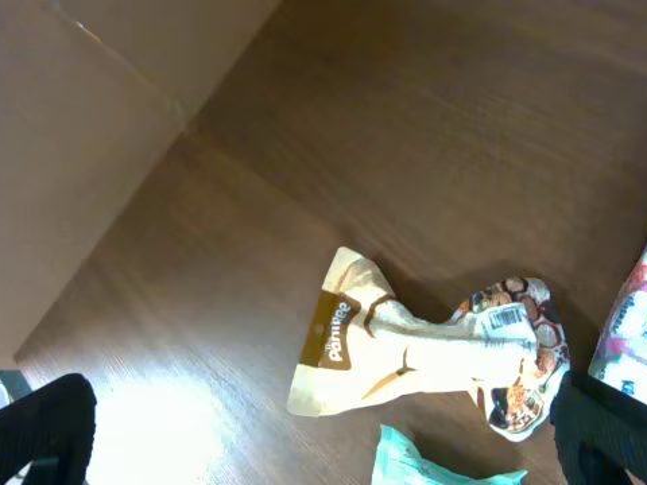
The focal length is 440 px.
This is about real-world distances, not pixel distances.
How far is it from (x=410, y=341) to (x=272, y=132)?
0.305 m

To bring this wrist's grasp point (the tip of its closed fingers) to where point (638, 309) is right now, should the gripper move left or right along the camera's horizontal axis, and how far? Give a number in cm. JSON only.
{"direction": "right", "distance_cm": 20.3}

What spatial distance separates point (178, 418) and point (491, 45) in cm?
50.9

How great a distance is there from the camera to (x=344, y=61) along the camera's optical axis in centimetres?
51.7

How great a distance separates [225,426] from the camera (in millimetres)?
437

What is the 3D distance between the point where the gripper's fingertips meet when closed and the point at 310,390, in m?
0.303

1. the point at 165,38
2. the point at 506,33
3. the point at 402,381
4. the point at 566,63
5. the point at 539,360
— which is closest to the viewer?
the point at 539,360

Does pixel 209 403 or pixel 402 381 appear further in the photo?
pixel 209 403

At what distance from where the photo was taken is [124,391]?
49.7 centimetres

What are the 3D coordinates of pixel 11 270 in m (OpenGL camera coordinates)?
(-0.363, -0.032, -0.520)

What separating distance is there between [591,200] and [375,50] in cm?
28.7

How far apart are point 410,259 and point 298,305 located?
0.399ft

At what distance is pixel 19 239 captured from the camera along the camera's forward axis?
1.661ft

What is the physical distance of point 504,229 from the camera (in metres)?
0.387

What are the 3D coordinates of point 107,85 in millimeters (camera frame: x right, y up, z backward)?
(-236, 172, -486)

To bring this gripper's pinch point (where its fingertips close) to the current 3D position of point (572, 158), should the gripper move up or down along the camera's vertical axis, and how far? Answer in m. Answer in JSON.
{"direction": "up", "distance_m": 0.110}

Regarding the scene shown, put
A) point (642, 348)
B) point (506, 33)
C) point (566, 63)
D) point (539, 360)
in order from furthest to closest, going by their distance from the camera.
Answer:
point (506, 33), point (566, 63), point (539, 360), point (642, 348)

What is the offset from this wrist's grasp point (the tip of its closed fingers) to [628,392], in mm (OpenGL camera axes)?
(183, -58, -162)

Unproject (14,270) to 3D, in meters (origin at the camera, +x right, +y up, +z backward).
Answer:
(-0.362, -0.032, -0.522)

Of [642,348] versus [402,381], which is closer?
[642,348]

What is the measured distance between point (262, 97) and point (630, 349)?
46.4 centimetres

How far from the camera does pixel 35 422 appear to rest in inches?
2.78

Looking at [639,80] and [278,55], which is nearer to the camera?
[639,80]

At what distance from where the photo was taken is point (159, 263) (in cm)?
53.3

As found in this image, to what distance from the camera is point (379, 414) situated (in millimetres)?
383

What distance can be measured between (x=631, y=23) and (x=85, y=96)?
55.2cm

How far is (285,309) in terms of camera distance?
1.475 ft
